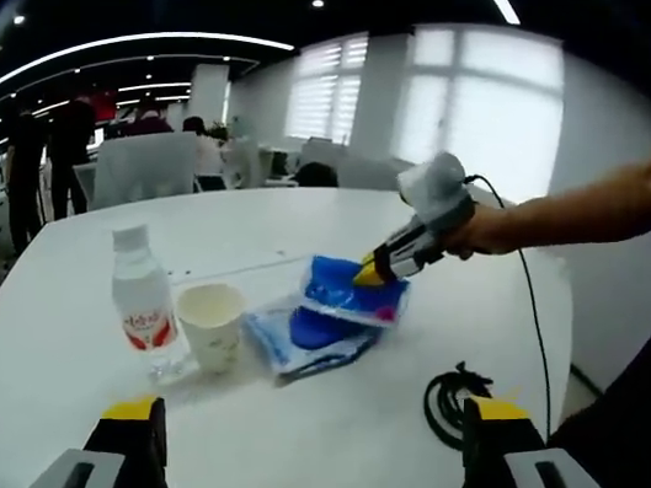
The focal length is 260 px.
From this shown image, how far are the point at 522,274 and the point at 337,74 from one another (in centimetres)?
342.1

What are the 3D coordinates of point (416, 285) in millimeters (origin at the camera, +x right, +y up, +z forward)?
(164, -73, 446)

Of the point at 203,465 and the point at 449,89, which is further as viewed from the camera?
the point at 449,89

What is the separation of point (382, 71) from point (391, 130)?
0.777 metres

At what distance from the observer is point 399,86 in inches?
91.57

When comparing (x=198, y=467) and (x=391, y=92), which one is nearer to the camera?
(x=198, y=467)

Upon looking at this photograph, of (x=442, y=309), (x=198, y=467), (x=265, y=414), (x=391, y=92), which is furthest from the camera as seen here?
(x=391, y=92)

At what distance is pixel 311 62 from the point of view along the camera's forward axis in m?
3.358

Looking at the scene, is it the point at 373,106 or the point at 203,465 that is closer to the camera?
the point at 203,465

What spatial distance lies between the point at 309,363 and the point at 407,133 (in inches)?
101.65

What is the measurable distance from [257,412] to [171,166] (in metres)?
1.047

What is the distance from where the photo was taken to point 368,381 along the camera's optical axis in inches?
10.33

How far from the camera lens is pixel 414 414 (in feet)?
0.732

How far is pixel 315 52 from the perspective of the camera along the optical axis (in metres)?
3.261

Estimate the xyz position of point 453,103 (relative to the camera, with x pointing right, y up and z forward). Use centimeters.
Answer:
(112.7, 130.2, 190.2)

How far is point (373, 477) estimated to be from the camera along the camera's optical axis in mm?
160

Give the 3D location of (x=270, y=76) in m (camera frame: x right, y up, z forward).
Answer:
(-1.076, 3.287, 4.242)

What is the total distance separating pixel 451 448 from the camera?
18.2 centimetres

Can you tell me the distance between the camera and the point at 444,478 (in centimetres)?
15.1

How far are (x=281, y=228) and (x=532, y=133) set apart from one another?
2.027m

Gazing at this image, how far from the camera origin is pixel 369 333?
0.325 m

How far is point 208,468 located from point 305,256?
0.392 m

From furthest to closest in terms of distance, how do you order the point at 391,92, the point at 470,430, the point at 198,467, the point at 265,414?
the point at 391,92, the point at 265,414, the point at 198,467, the point at 470,430
